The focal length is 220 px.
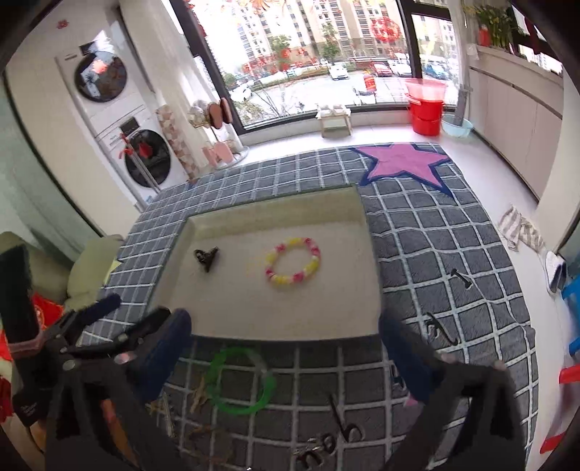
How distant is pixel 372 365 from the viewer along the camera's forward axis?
177 mm

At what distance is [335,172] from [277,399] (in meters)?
0.365

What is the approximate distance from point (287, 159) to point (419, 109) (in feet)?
5.094

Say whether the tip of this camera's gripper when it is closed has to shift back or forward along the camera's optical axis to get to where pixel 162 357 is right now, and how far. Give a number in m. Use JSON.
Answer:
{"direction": "back", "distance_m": 0.058}

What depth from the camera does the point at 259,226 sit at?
1.116 ft

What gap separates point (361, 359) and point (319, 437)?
87mm

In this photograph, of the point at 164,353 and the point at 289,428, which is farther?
the point at 289,428

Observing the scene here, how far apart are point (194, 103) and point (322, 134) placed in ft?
3.783

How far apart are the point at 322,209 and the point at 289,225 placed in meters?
0.054

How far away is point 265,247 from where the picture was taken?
1.011 feet

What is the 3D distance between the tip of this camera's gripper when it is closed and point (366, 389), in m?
0.124

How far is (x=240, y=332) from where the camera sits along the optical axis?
0.782 ft

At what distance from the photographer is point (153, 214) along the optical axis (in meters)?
0.512

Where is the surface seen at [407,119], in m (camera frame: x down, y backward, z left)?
(-1.144, -1.518, -1.097)

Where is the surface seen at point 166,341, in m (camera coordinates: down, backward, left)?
(0.039, -0.076, 0.048)

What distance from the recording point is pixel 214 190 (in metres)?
0.476

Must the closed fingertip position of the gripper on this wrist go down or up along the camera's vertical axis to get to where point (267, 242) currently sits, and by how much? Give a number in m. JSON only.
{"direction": "up", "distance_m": 0.044}

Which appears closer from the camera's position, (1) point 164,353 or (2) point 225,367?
(1) point 164,353

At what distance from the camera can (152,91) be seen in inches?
56.71

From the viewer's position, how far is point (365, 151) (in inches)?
15.84

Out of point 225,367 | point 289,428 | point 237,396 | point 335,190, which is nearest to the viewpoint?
point 289,428

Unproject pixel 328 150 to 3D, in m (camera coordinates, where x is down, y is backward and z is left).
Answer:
(-0.208, -0.441, -0.095)

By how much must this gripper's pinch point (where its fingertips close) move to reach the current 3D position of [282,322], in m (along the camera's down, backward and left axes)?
(0.045, -0.103, 0.002)

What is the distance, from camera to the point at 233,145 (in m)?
1.901

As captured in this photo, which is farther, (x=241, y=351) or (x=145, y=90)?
(x=145, y=90)

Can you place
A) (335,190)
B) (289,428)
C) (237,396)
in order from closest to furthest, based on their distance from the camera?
(289,428) → (237,396) → (335,190)

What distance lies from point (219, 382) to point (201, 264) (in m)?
0.177
